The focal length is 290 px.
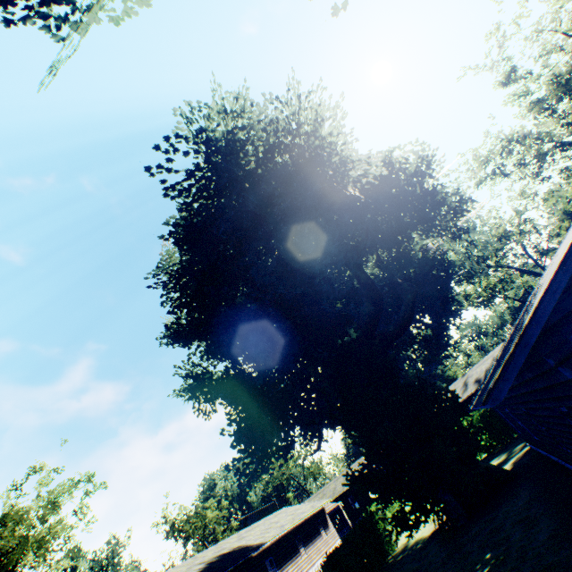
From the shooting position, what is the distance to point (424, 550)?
14.6m

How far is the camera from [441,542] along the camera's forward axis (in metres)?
13.9

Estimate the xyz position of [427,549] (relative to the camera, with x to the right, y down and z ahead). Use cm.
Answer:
(714, 1327, 1442)

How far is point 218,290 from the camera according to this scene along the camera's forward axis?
1920cm

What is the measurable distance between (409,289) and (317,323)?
8114mm

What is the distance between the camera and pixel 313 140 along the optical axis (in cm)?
1168

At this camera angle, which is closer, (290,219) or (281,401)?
(290,219)

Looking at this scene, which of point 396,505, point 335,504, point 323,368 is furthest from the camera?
point 335,504

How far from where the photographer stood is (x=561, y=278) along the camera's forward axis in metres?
4.71

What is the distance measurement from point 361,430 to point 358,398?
190 cm

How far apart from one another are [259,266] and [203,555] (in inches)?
986

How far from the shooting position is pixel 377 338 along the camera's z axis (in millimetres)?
18625

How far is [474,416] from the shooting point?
25906 millimetres

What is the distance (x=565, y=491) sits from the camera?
33.7 feet

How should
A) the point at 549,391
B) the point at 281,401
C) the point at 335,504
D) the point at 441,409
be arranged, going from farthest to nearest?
the point at 335,504, the point at 281,401, the point at 441,409, the point at 549,391

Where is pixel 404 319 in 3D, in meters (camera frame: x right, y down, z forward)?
(8.40, 2.38, 20.28)

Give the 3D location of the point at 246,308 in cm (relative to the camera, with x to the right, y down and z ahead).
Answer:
(-279, 160, 2008)

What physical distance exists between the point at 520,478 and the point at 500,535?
5641 mm

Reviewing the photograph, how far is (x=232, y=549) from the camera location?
910 inches

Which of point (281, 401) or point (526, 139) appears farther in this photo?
point (526, 139)

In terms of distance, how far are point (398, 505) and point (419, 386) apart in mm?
14865

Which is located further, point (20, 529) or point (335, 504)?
point (335, 504)

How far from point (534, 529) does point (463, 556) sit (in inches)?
128
